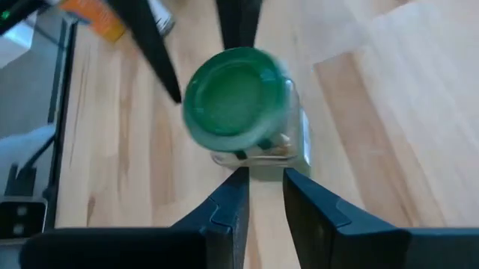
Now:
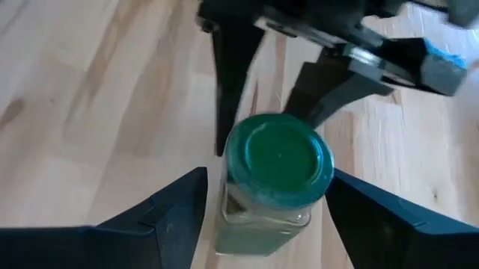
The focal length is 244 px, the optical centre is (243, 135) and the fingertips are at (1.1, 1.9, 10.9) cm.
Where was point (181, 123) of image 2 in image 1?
[189, 158]
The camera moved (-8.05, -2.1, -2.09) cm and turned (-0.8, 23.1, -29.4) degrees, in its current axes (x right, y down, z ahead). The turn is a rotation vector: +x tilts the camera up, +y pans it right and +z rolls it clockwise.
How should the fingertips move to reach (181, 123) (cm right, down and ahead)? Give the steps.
Same point in image 1: (189, 158)
Lens distortion: small
Corrected for the turn = (189, 158) rotated by (0.8, -23.1, 29.4) degrees = (69, 95)
Disparity in x = 69 - 181 = -112 px
Pixels from centre = 69 - 243 = -174 px
Depth = (focal length · move right - pixels from centre · move ahead) / disparity = (244 · (-8.05) - (-174) · (-2.09)) / (-112) = (-1964.2 - 363.66) / (-112) = -2327.86 / (-112) = 20.8 cm
Right of the camera = (x - centre x) · depth / focal length = (181 - 243) · 20.8 / 244 = -5.3 cm
Down from the camera = (y - centre y) · depth / focal length = (123 - 135) · 20.8 / 244 = -1.0 cm
Offset = (right, down, depth) - fingertips = (-5.3, -1.0, 20.8) - (1.1, 1.9, 10.9) = (-6.4, -2.9, 9.9) cm
Would closing now pinch that exact spot? no
